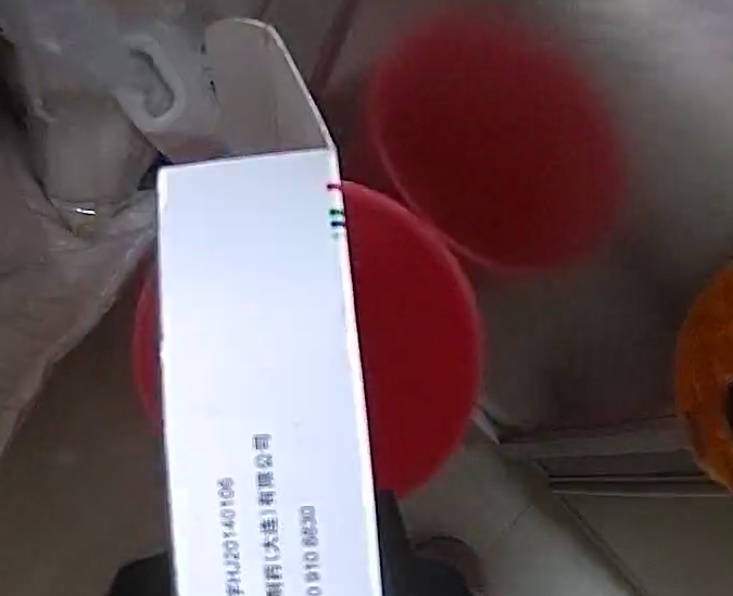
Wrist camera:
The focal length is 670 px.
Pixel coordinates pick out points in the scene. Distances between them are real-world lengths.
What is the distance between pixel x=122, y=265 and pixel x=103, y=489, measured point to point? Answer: The direct distance between pixel x=122, y=265 and pixel x=103, y=489 works out to 221 mm.
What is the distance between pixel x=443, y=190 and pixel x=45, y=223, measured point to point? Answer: The direct distance between pixel x=443, y=190 and pixel x=45, y=223 works out to 279 mm.
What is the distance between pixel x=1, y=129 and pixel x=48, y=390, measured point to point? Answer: The direct distance between pixel x=1, y=129 and pixel x=48, y=390 works out to 267 mm.
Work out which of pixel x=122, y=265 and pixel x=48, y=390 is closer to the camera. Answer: In the depth comparison of pixel x=122, y=265 and pixel x=48, y=390, the closer one is pixel x=122, y=265.
